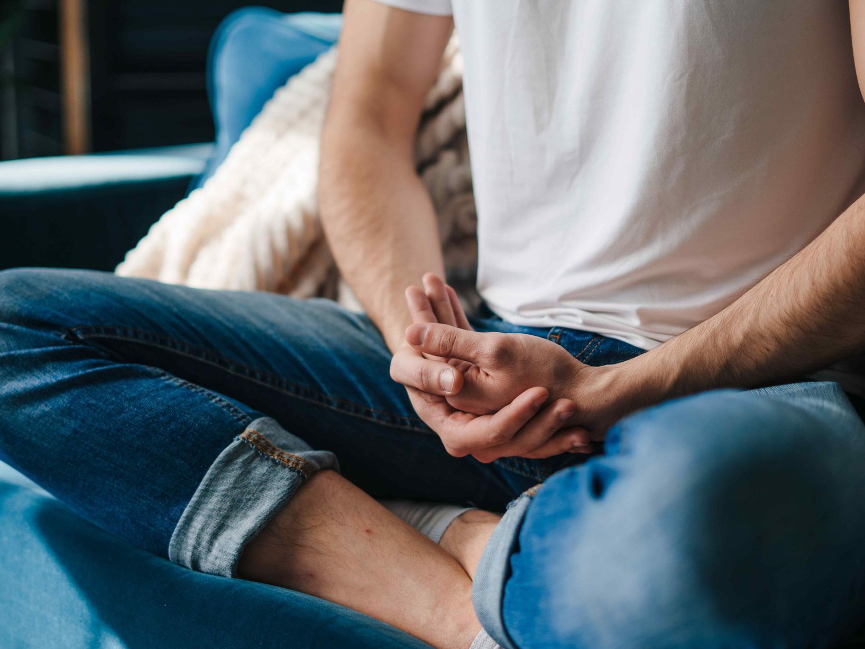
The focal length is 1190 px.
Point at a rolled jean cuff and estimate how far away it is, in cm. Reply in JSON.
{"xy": [244, 495], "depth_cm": 110.7}
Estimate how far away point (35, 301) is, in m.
1.220
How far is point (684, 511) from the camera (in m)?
0.858
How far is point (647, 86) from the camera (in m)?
1.176
